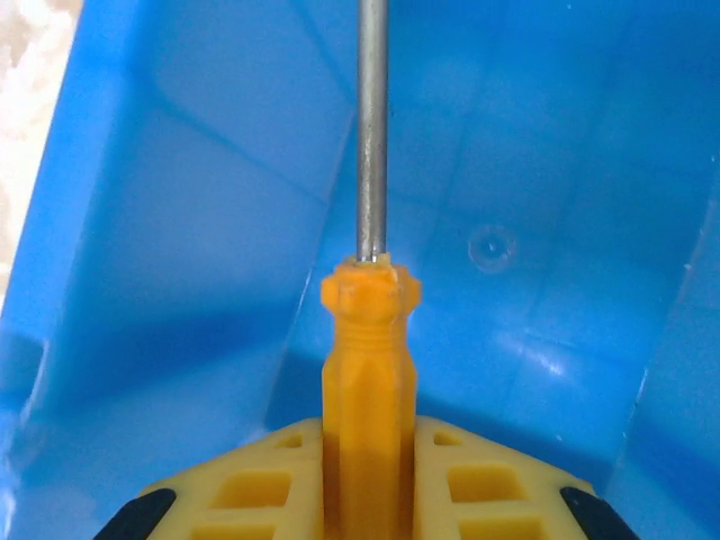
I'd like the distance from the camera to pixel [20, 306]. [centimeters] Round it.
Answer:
Approximately 6 cm.
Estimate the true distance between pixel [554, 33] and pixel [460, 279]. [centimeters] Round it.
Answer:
Approximately 9 cm.
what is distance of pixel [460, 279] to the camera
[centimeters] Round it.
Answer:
Approximately 16 cm.
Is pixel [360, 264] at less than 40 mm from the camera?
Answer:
No.
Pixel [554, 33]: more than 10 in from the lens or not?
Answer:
No.
